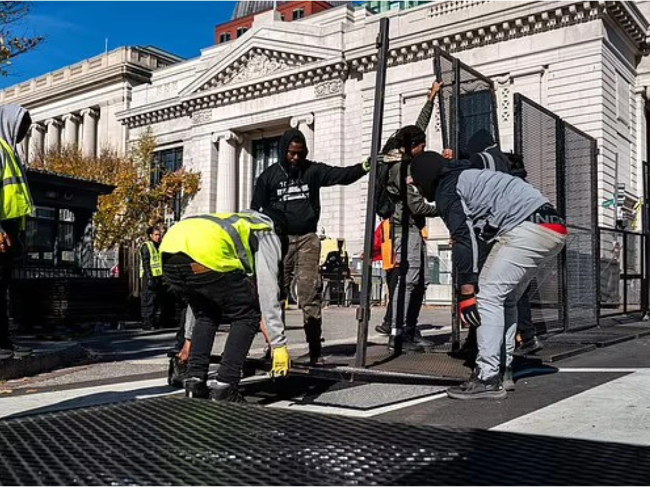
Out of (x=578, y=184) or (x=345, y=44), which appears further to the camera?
(x=345, y=44)

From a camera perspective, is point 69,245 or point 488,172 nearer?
point 488,172

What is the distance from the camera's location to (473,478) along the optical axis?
2.25 metres

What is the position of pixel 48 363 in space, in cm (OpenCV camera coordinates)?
(-274, 119, 689)

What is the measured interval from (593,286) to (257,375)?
559 cm

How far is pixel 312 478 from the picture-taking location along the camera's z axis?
2.32m

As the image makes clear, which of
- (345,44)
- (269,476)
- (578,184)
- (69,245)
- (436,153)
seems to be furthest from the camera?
(345,44)

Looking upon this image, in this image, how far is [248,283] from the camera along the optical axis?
14.3 feet

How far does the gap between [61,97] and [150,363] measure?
174ft

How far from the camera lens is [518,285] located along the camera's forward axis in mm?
4758

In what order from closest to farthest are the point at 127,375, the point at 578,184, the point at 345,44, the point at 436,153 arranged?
the point at 436,153
the point at 127,375
the point at 578,184
the point at 345,44

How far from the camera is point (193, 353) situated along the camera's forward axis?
4.46 meters

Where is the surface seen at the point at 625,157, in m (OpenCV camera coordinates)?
(13.14, -3.76, 30.43)

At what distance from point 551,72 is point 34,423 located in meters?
29.1

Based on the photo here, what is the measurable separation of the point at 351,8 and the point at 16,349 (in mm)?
34709

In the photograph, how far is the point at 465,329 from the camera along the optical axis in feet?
30.7

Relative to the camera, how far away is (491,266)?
4.68 m

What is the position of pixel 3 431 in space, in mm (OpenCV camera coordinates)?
(-1408, 824, 3056)

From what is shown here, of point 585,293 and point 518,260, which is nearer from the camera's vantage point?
point 518,260

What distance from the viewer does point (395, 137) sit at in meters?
6.34

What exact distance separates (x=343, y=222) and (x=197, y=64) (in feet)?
58.6

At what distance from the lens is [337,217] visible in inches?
1377

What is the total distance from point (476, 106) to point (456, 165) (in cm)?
249
